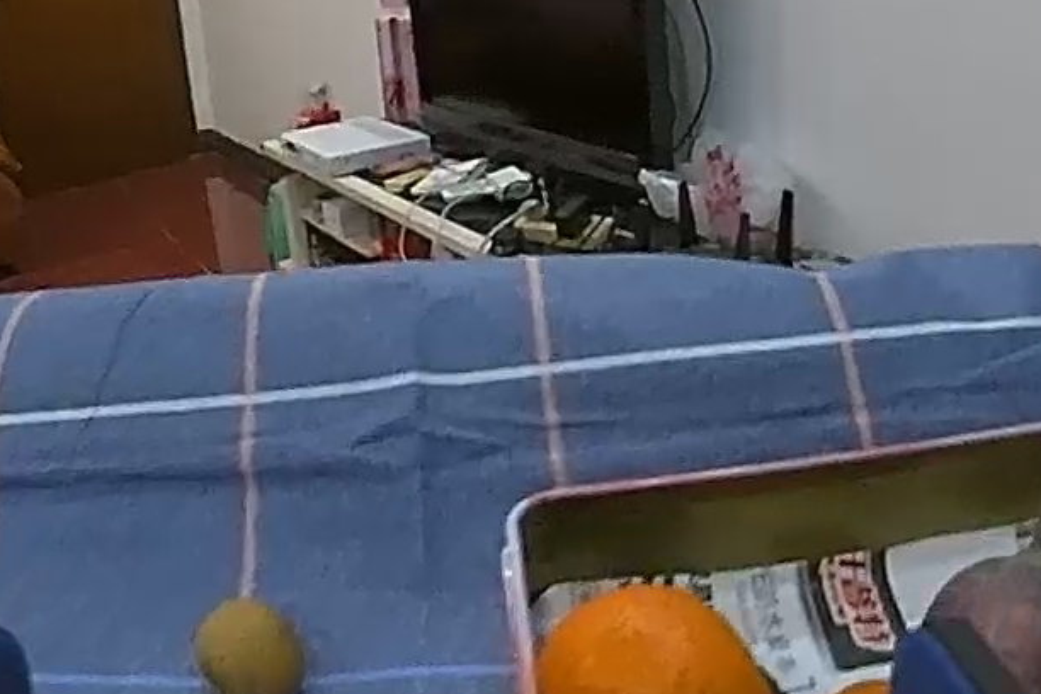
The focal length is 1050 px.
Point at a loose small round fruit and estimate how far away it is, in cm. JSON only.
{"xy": [249, 654], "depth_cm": 24.0}
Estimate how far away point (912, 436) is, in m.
0.280
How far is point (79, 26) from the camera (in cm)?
404.4
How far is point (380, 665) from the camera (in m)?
0.256
